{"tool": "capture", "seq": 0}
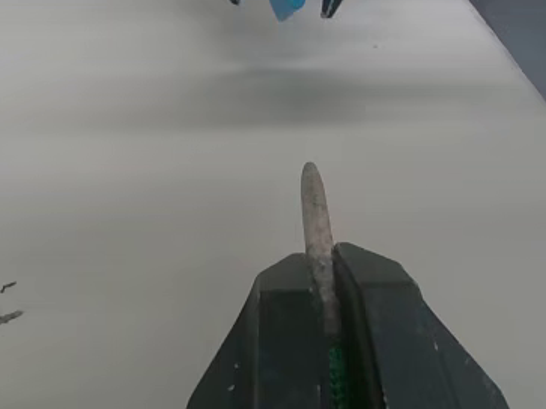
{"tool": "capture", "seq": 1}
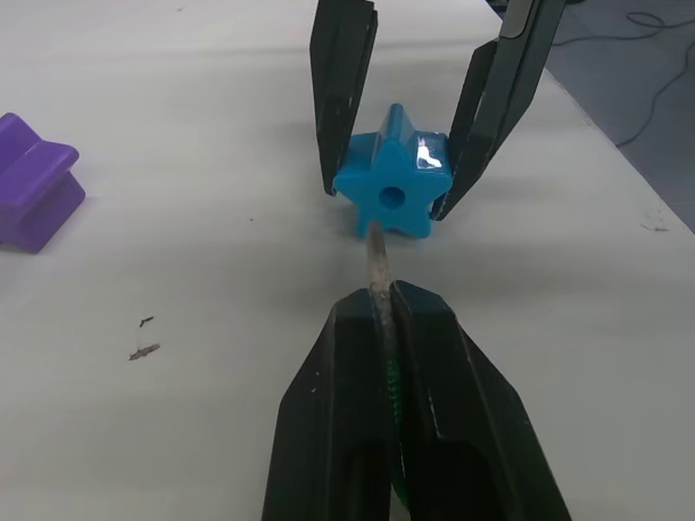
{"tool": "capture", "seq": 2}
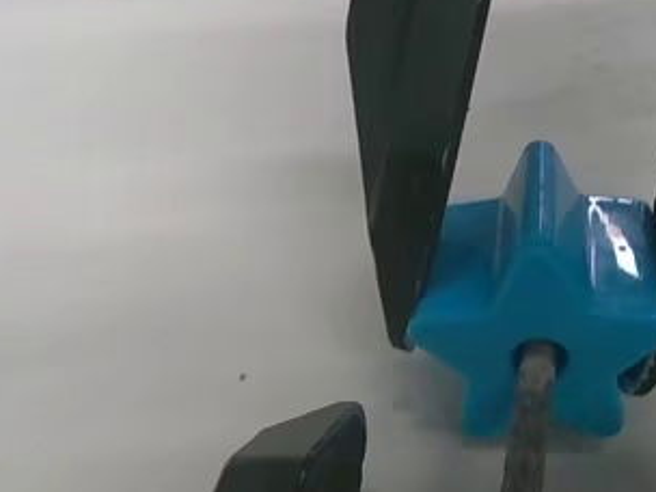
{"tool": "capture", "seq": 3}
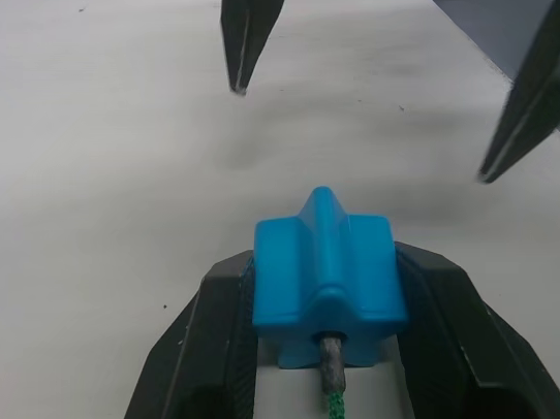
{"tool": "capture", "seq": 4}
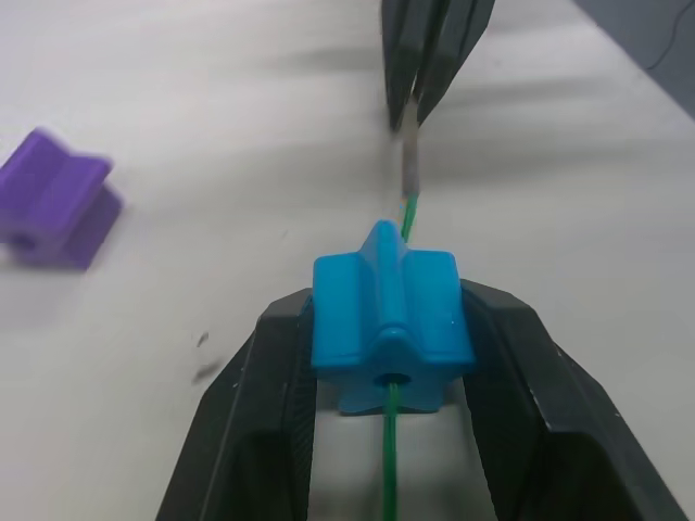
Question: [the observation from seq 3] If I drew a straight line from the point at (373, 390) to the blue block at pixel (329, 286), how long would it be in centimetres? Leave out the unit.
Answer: 3.4

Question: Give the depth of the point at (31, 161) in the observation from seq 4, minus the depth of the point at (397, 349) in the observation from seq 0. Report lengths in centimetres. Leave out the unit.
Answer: 5.2

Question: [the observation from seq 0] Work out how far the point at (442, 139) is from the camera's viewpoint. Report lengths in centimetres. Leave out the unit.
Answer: 18.9

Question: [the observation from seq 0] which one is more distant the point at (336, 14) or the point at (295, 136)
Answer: point at (336, 14)

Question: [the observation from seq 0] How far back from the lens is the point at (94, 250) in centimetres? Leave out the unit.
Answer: 15.2

